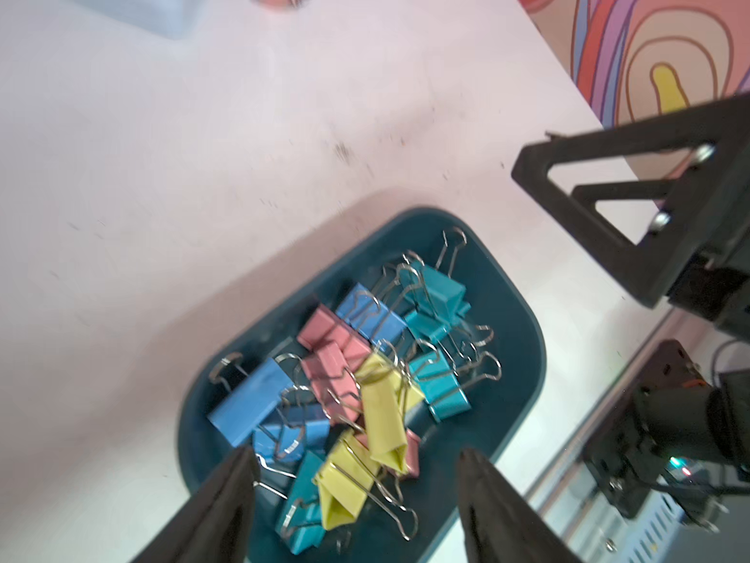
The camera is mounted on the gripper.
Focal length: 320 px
Question: what is distance between the pink binder clip at [324, 328] and the yellow clip at [349, 462]
Round it. Tell me briefly.
Answer: About 4 inches apart.

Question: camera to the pink binder clip at [324, 328] distance pls
Round it. Tell me briefly.
Answer: Roughly 10 inches.

Question: Where along the depth axis is the yellow clip at [349, 462], counting from the camera? Round it. Tell me briefly.
Answer: About 9 inches from the camera.

Question: Does the yellow clip at [349, 462] measure wider than 4 inches across?
Answer: Nope

